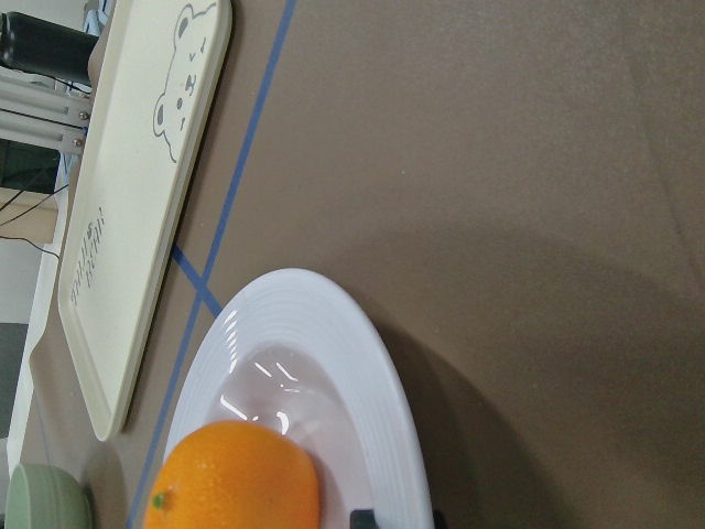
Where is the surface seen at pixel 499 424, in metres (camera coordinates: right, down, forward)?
(0.047, 0.052, 0.163)

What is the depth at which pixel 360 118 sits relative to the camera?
0.746ft

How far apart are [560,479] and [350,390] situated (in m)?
0.066

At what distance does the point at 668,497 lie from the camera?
0.414 feet

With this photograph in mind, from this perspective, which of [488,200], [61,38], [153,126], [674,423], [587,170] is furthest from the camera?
[61,38]

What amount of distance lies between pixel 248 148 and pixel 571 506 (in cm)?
24.5

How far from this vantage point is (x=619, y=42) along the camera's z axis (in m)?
0.144

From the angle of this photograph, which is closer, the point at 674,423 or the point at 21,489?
the point at 674,423

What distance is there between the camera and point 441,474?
17.8cm

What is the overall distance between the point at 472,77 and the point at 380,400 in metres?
0.118

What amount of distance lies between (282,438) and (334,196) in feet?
0.355

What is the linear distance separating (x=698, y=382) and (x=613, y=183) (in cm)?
5.6

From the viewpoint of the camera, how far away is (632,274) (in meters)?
0.137

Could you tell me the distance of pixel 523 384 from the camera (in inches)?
6.21

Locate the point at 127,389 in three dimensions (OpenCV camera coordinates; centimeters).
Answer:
(-18.0, 10.1, 40.4)

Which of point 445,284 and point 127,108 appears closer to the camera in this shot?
point 445,284

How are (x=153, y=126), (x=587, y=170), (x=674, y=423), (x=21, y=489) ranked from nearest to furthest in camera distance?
1. (x=674, y=423)
2. (x=587, y=170)
3. (x=153, y=126)
4. (x=21, y=489)

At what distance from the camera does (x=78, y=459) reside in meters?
0.522

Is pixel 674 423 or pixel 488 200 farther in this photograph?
pixel 488 200

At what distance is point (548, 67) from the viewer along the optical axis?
0.161 metres

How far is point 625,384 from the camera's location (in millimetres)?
136

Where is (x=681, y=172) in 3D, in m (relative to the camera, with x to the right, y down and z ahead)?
(0.084, -0.023, 0.130)
